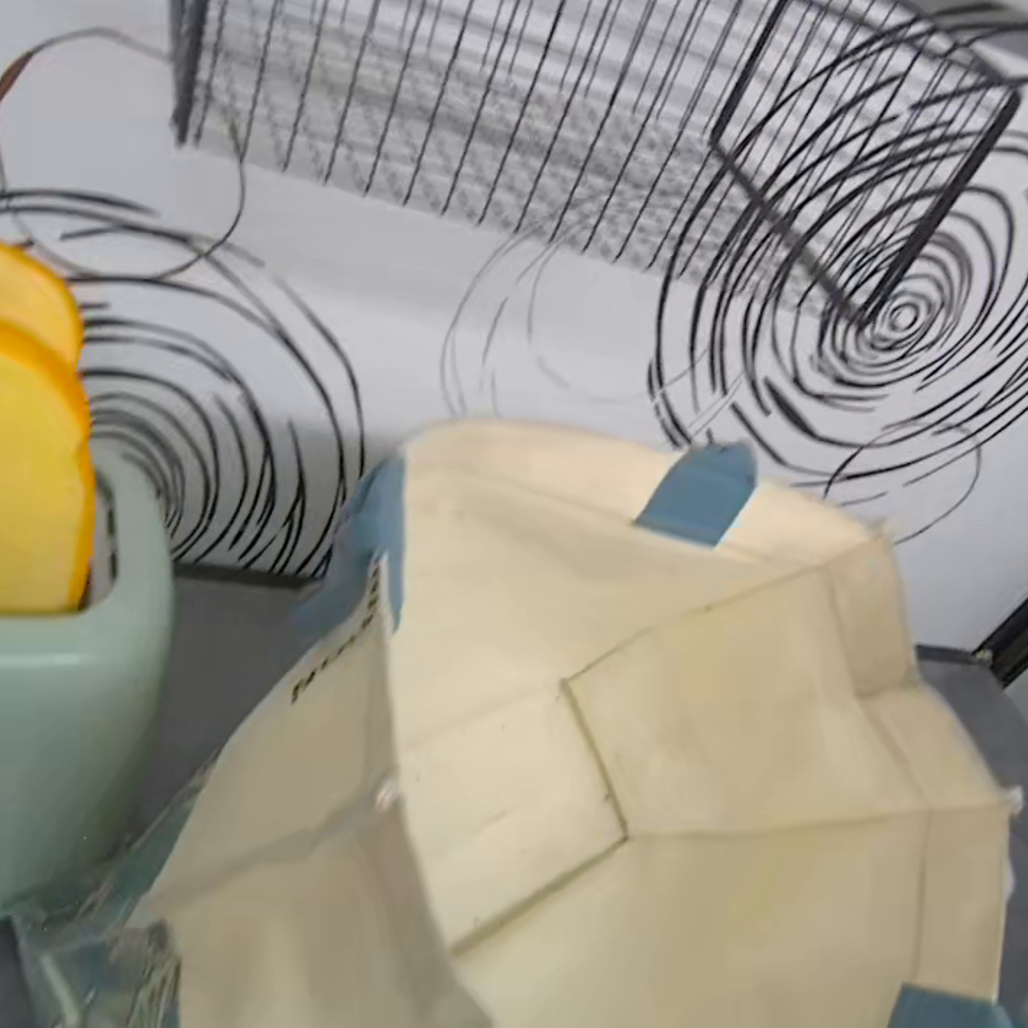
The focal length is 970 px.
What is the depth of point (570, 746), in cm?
45.0
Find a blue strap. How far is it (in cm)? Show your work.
Position in the image: (706, 486)
Edge pixels: (673, 535), (736, 444)
Apparent size = √((736 − 673)² + (535 − 444)²) = 111 px
True size ≈ 4.0 cm
Distance from the camera = focal length × true size / apparent size = 970 × 4.0 / 111 = 35.0 cm
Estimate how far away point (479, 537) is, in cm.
37.2
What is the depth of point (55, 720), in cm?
33.8
